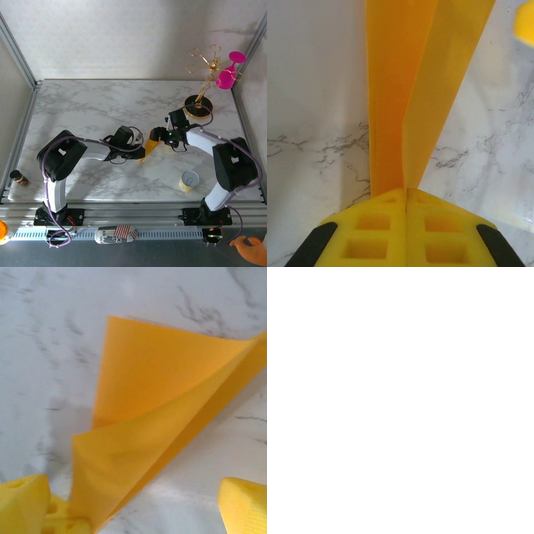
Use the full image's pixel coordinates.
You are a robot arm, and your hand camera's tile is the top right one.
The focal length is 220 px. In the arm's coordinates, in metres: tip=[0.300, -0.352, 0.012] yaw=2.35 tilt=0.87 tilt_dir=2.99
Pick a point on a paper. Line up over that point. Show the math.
Paper: pixel (410, 83)
Going straight down, the gripper lands at: (402, 198)
Offset right in the picture ~ -0.001 m
Offset up in the picture ~ 0.050 m
Picture right, in the arm's axes = (cos(yaw), sin(yaw)) = (cos(2.35), sin(2.35)) = (-0.703, 0.711)
Picture up, in the arm's axes = (-sin(yaw), cos(yaw)) = (-0.711, -0.703)
Move = offset right * picture right + offset up * picture up = -0.001 * (-0.703, 0.711) + 0.050 * (-0.711, -0.703) = (-0.035, -0.036) m
Target = tip + move = (0.300, -0.352) + (-0.035, -0.036) = (0.265, -0.388) m
Length of the move = sqrt((-0.035)**2 + (-0.036)**2) = 0.050 m
Lined up to begin with (within 0.02 m)? 0.050 >= 0.02, so no
